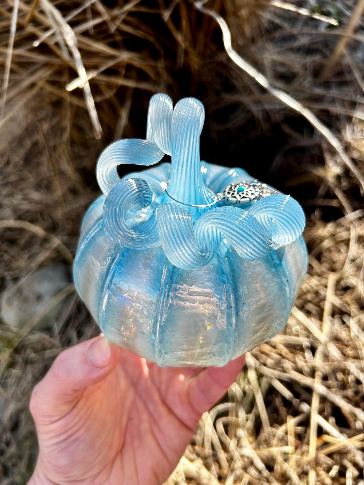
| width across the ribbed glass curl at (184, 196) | 10.3 centimetres |
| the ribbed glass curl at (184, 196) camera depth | 34.2 centimetres |
